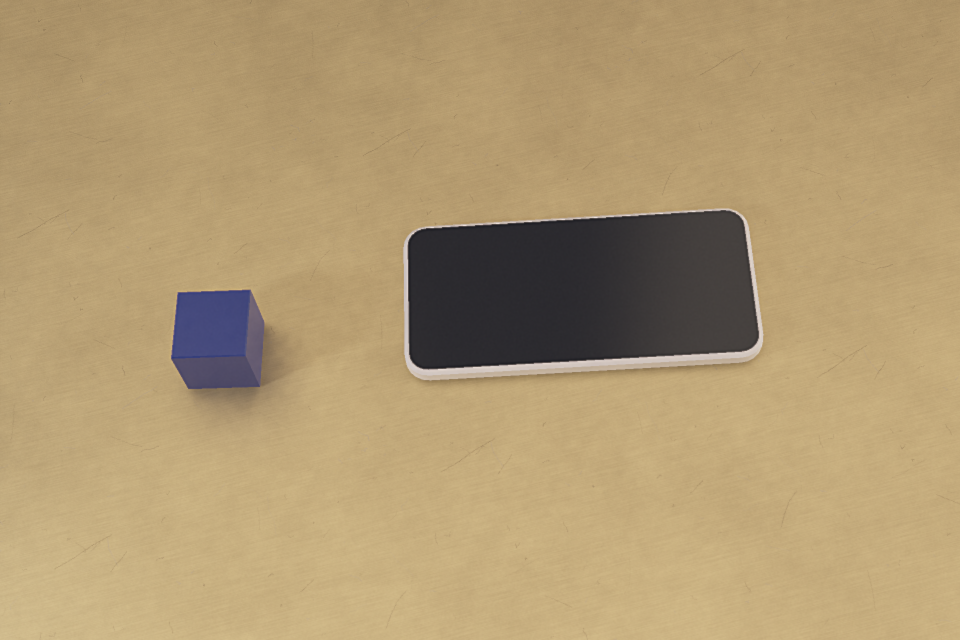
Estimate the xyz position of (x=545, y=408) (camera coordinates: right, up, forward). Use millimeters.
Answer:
(28, -38, 634)

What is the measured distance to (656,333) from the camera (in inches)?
25.12

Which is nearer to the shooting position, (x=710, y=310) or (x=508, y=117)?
(x=710, y=310)

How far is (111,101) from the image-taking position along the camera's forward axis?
72.4cm

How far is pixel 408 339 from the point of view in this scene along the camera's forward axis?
0.645 meters

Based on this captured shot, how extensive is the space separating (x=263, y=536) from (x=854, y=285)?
0.279 metres

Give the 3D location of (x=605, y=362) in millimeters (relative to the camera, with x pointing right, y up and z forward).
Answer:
(54, -18, 634)

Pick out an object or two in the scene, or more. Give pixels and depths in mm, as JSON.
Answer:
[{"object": "block", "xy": [218, 339], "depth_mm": 624}]

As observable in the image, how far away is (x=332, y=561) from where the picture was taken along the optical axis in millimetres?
609

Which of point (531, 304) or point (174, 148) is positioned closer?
point (531, 304)

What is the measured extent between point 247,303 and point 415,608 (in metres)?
0.148

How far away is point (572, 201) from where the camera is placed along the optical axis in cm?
68.1

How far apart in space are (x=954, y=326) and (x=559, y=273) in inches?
6.79

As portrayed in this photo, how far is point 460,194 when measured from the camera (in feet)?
2.253

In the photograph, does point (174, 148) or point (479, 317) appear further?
point (174, 148)

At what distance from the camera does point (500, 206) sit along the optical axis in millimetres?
682

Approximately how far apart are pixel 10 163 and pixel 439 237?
21.6cm

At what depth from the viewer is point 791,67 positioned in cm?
70.8
